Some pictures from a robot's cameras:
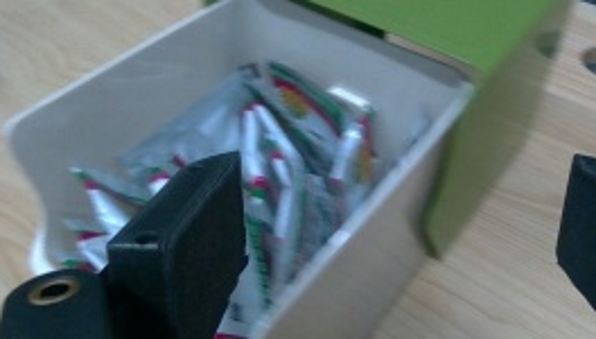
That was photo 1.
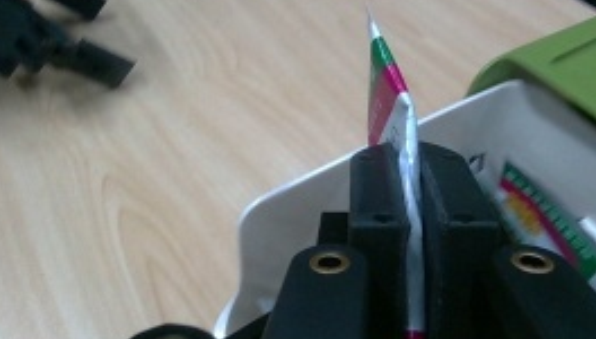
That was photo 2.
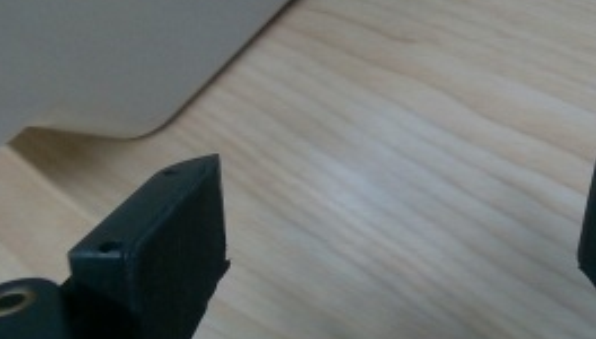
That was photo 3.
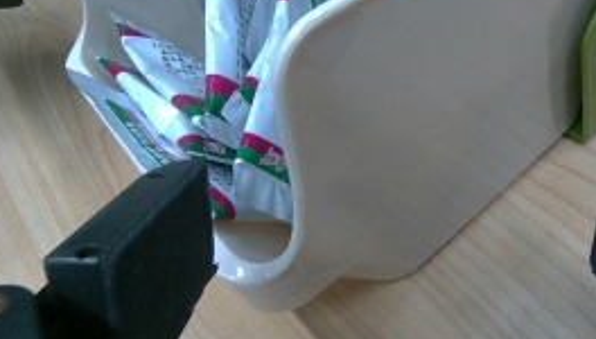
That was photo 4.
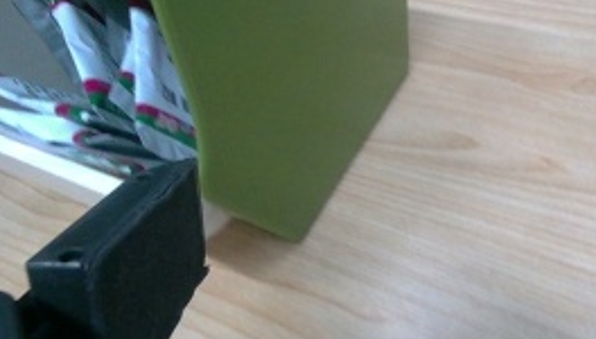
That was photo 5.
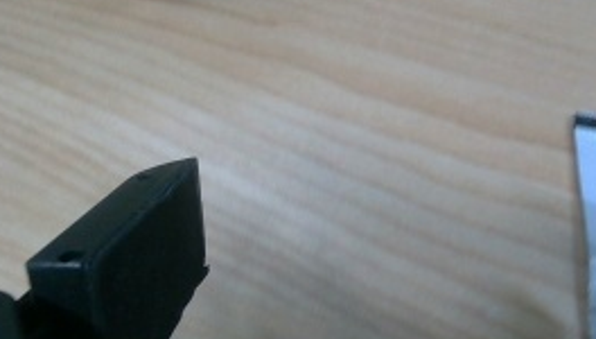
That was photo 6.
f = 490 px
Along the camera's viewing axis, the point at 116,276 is 7cm out.
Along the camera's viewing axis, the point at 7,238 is 14cm out.
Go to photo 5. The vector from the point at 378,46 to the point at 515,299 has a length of 12cm.
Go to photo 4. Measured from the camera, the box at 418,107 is 10cm away.
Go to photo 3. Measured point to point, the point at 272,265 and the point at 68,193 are 8cm apart.
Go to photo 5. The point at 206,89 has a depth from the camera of 13cm.
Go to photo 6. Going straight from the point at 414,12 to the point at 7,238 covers 14cm.
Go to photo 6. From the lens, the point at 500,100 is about 14cm away.
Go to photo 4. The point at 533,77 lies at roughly 14cm from the camera.
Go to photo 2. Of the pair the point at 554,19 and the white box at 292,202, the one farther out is the point at 554,19.
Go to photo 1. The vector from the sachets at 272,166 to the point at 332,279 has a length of 8cm.
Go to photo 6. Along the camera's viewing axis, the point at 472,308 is 11cm out.
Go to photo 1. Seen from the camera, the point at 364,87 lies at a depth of 23cm.
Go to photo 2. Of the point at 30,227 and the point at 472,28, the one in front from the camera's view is the point at 30,227.
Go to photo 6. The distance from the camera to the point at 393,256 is 12cm.
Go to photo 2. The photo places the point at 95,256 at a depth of 27cm.
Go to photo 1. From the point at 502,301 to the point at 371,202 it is 14cm.
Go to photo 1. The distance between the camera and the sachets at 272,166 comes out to 22cm.
